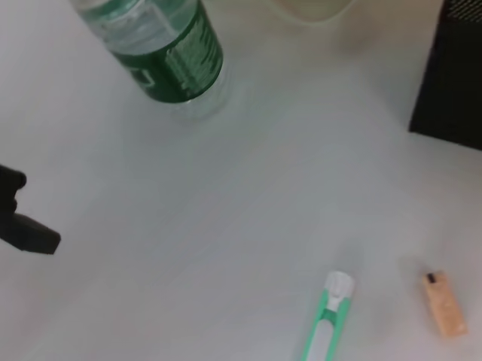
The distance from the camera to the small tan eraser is 23 cm.
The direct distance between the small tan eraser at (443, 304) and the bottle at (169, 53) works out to 19 cm.
